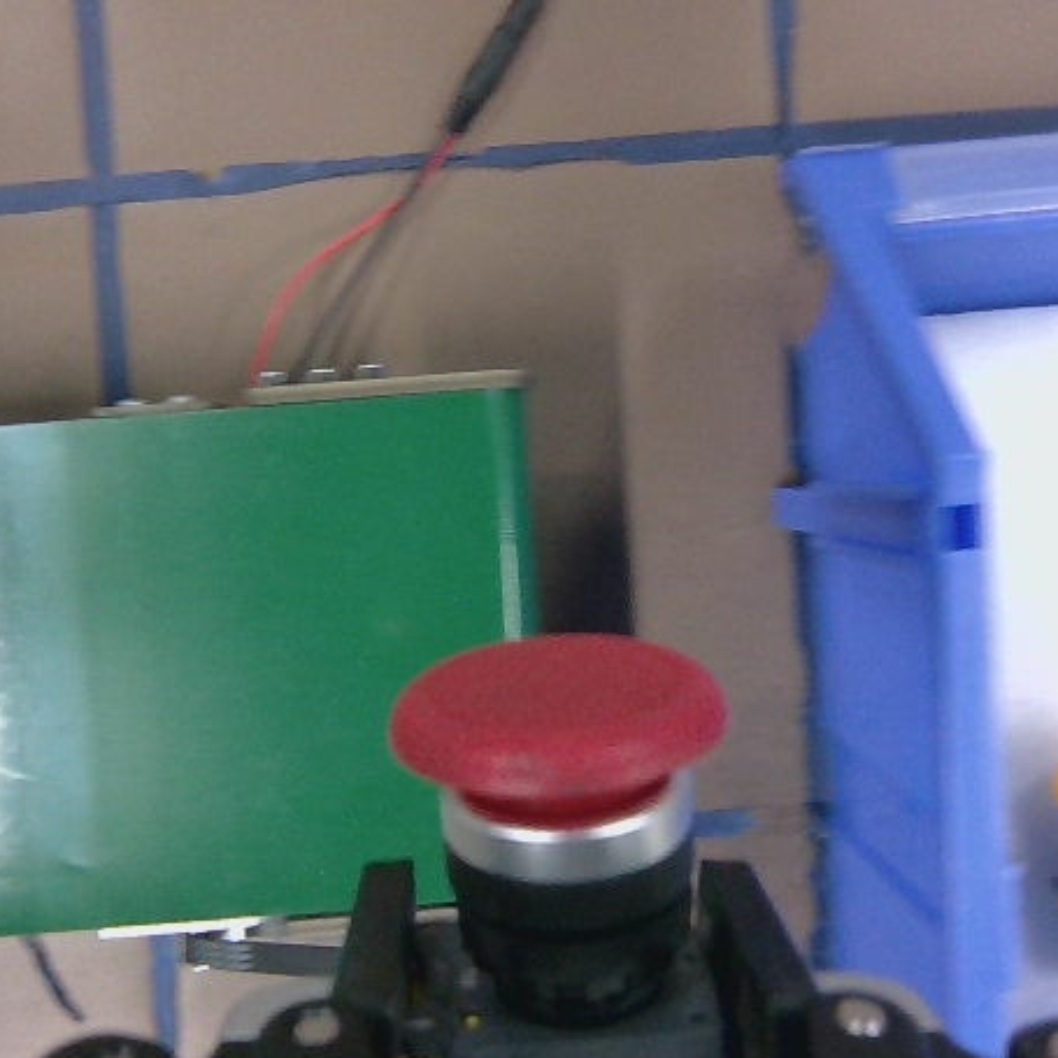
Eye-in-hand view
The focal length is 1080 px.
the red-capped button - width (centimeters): 4.0
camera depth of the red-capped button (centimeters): 12.4
